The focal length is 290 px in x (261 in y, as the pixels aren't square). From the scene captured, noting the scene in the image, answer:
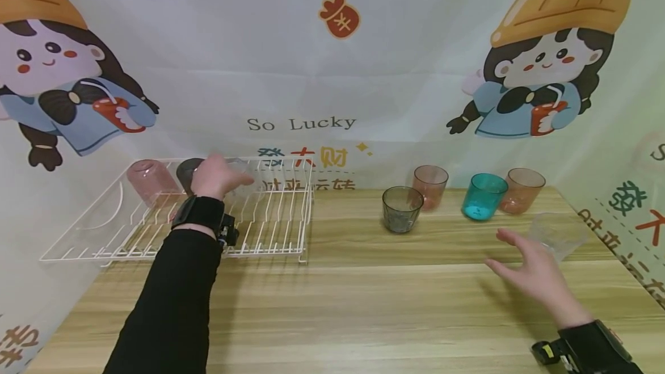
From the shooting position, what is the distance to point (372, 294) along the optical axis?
51.2 centimetres

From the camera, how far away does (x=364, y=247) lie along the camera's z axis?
0.600m

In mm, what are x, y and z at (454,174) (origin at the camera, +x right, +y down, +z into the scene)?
(300, -36, 703)

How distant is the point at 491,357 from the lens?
1.391ft

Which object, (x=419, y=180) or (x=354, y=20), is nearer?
(x=354, y=20)

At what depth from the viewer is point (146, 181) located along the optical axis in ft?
2.128

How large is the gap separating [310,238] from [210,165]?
0.258m

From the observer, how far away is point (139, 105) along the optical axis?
23.17 inches

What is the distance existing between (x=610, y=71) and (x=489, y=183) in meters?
0.300

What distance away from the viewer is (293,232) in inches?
24.89

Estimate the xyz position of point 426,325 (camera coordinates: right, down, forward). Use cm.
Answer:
(15.2, 24.8, 46.8)

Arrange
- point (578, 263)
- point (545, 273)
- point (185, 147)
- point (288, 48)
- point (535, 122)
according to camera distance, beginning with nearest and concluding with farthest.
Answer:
point (545, 273), point (288, 48), point (578, 263), point (535, 122), point (185, 147)

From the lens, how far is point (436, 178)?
0.658 meters

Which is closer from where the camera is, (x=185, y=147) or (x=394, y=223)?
(x=394, y=223)

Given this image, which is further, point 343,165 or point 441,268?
point 343,165

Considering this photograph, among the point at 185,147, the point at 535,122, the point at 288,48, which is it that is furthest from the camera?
the point at 185,147

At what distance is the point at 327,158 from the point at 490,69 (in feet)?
1.232

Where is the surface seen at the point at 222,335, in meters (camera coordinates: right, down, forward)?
(-0.173, 0.262, 0.483)

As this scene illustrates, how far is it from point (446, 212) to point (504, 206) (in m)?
0.153

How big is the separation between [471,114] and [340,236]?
0.381m

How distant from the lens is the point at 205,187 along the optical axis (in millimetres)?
442

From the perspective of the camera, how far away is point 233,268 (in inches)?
22.87

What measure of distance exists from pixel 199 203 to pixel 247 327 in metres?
0.243
